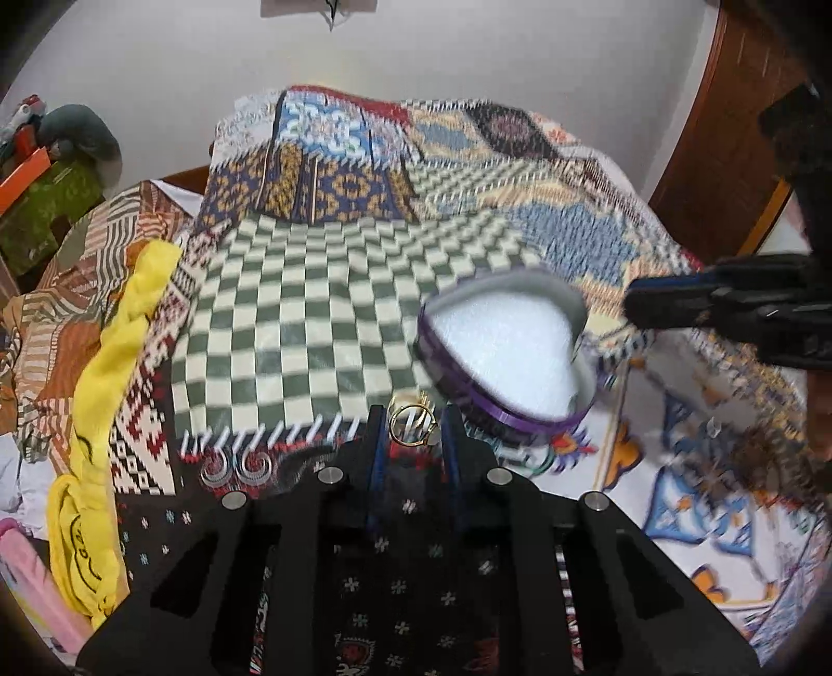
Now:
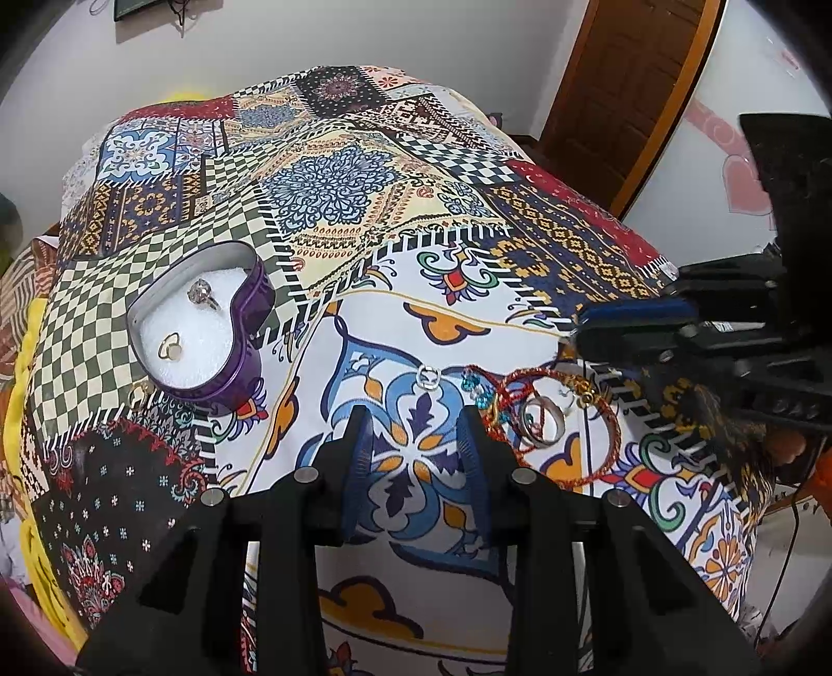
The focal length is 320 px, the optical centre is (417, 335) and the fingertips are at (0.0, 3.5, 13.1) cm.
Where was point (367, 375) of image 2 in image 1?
[687, 421]
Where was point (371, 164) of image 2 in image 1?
[609, 231]
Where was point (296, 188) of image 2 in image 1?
[550, 232]
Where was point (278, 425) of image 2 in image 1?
[618, 460]
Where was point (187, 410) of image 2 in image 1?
[492, 435]
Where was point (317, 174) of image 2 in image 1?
[561, 225]
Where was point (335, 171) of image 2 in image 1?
[578, 227]
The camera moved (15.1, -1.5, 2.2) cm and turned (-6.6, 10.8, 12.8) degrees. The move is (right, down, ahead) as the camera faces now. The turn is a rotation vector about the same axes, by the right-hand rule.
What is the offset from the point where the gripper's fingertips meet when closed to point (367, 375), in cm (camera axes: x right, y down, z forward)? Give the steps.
In image 1: (687, 421)
Lens distortion: too large to triangulate
Depth ≈ 13.5 cm
Right of the camera = (x − centre x) × depth ÷ focal length = (367 − 417) × 13.5 ÷ 320 = -2.1 cm
Down from the camera = (y − centre y) × depth ÷ focal length = (375 − 335) × 13.5 ÷ 320 = 1.7 cm
From the fingertips = (right, down, depth) − fingertips = (-2.1, 1.7, 13.5) − (0.0, 3.5, 13.1) = (-2.1, -1.8, 0.4) cm
Between the fingers? maybe
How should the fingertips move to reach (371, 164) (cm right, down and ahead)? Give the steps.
In image 1: (609, 231)
Lens distortion: too large to triangulate
Depth ≈ 25.5 cm
Right of the camera ≈ -4.1 cm
Down from the camera ≈ -15.3 cm
From the fingertips = (right, down, depth) − fingertips = (-4.1, -15.3, 25.5) − (0.0, 3.5, 13.1) = (-4.1, -18.8, 12.4) cm
Between the fingers? no
